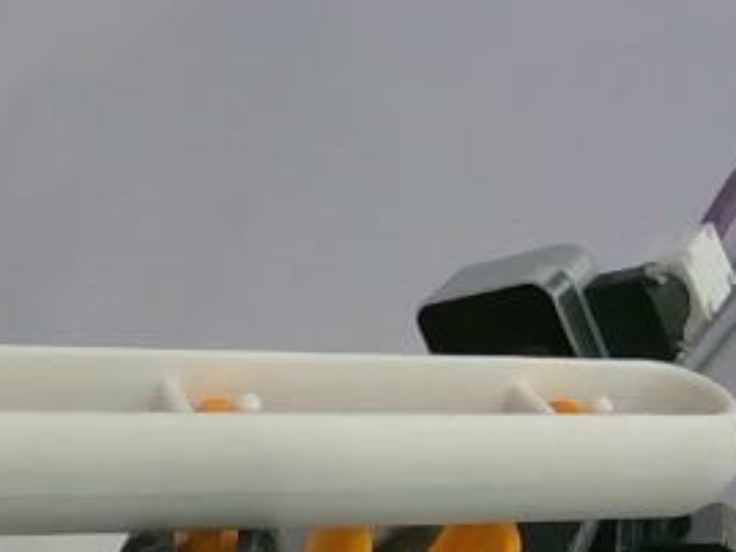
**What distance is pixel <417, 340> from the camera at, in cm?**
I'd say 82 cm.

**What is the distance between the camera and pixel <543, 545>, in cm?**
It's 23 cm away.

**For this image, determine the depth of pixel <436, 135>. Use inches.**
About 27 in from the camera.

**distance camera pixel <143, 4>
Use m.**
About 0.52 m from the camera.

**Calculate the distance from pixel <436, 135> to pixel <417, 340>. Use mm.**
Roughly 190 mm in a straight line.

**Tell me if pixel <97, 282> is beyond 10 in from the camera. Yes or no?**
yes

